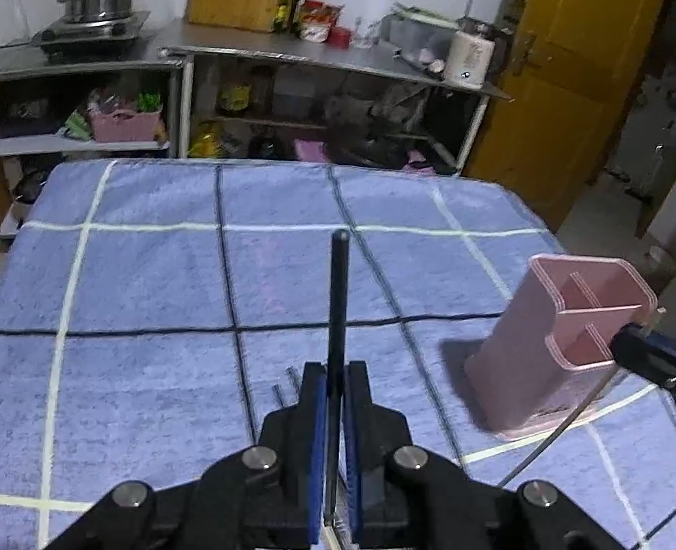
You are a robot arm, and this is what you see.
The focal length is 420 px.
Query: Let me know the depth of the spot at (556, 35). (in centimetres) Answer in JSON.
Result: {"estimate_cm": 129.5}
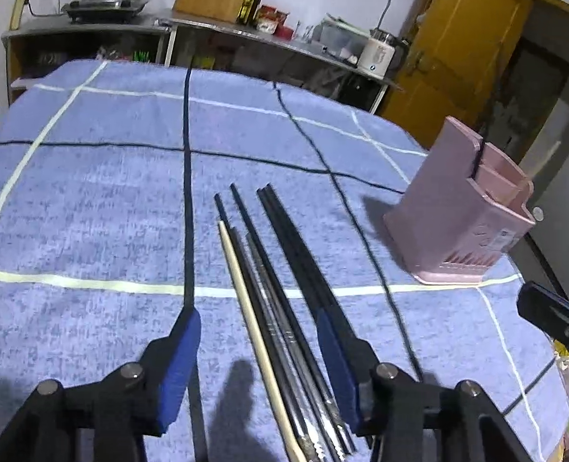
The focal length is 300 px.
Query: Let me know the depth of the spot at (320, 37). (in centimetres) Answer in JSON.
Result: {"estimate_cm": 137.1}
